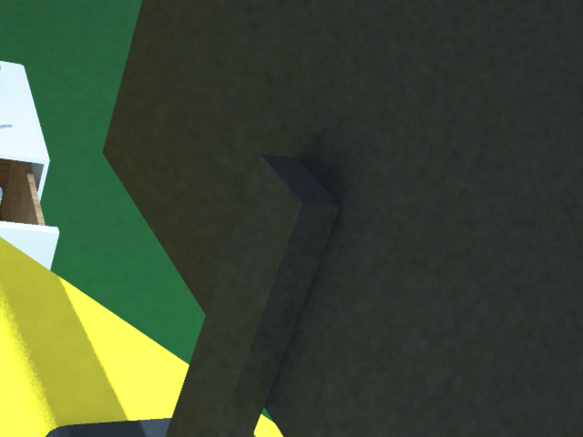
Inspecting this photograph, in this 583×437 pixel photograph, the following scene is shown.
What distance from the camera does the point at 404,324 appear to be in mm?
525

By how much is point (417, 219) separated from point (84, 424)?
1.174 feet

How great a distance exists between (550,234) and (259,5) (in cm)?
28.9

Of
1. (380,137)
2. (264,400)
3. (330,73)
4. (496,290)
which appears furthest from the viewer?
(264,400)

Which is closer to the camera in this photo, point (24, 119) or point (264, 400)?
point (264, 400)

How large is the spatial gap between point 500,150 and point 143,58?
1.335ft

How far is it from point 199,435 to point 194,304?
2.10 m

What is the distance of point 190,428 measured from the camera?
66.0 cm

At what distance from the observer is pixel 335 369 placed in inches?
22.59

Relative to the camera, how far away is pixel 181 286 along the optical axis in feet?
9.20

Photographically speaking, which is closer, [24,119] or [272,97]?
[272,97]

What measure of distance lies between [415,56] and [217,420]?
25.2 centimetres

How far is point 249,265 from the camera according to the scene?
60.5cm

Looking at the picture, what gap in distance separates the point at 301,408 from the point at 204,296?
0.447ft

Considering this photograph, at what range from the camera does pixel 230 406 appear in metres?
0.62

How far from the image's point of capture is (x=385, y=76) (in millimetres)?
545

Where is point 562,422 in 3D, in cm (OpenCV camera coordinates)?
(11.2, 8.5, 43.4)

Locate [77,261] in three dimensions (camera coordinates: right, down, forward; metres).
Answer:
(-0.560, 0.113, 2.747)

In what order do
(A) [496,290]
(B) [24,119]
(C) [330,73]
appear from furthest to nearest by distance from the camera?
(B) [24,119] → (C) [330,73] → (A) [496,290]

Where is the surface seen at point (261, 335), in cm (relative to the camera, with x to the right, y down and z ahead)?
(-1.7, 6.7, 60.0)

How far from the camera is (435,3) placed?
1.683 feet

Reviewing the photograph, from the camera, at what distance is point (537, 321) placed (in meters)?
0.45
